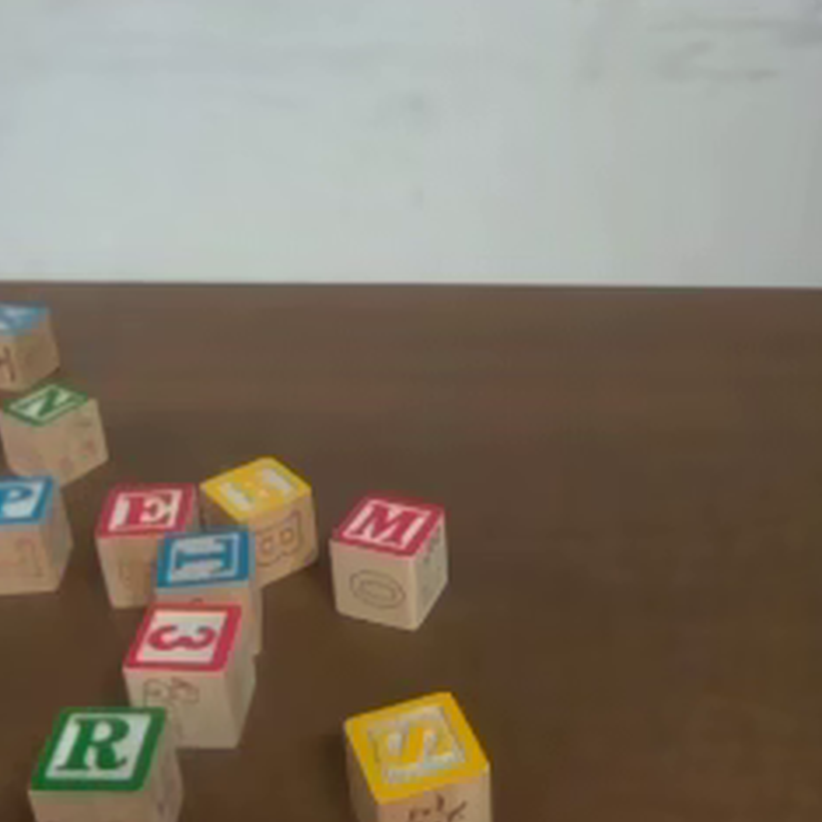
- Could a parallel gripper set to 7 centimetres close around the yellow block at <417, 750>?
- yes
